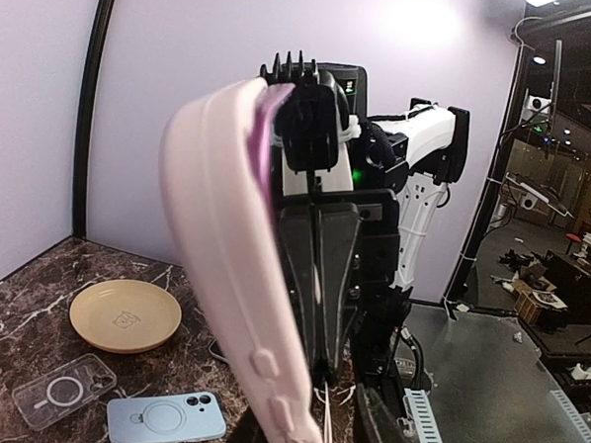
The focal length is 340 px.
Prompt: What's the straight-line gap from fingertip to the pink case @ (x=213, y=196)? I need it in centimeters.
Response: The fingertips are 7.4 cm from the pink case @ (x=213, y=196).

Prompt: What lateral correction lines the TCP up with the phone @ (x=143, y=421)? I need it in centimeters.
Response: Something like 20.7 cm left.

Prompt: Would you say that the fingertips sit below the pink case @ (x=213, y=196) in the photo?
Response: Yes.

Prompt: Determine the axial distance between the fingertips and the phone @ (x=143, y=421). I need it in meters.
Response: It's 0.146 m.

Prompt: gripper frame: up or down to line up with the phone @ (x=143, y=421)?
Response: For pointing at the phone @ (x=143, y=421), the required vertical shift in gripper coordinates is down.

